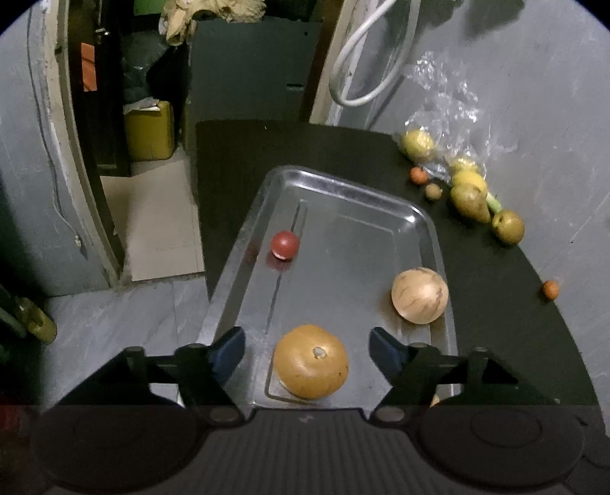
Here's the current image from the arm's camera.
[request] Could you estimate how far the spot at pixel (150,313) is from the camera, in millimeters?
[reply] The spot at pixel (150,313) sits about 925 millimeters away.
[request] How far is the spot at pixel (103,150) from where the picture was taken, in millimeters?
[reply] The camera is 1162 millimeters from the spot at pixel (103,150).
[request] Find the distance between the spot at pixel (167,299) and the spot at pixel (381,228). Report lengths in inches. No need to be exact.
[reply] Approximately 36 inches.
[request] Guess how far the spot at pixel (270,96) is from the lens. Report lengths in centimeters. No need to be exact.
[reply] About 97 centimeters.
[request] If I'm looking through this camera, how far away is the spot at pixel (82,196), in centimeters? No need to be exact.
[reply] It's about 61 centimeters away.
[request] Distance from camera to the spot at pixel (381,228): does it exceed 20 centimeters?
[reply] Yes.
